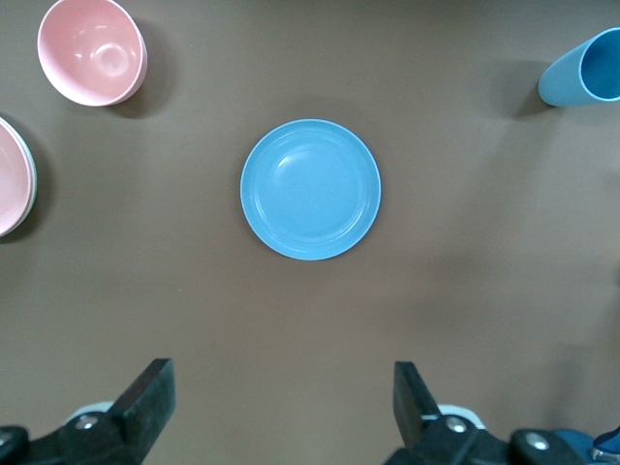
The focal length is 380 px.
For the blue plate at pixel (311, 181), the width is 19.9 centimeters.
